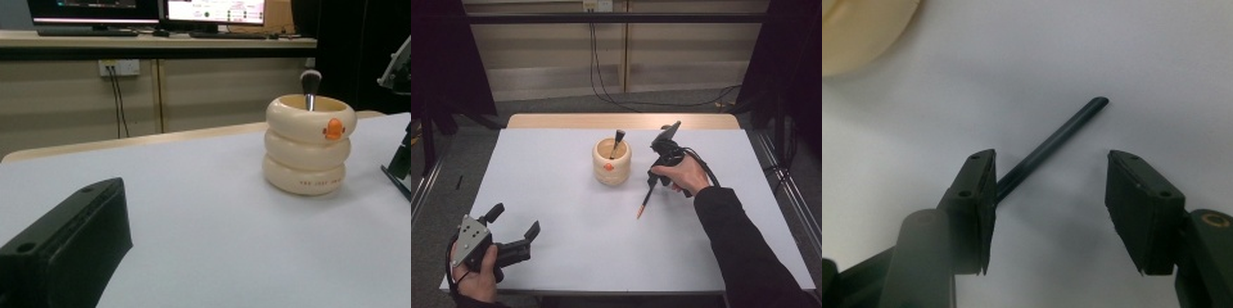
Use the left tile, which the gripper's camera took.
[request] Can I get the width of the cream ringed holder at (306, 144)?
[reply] 9.4 cm
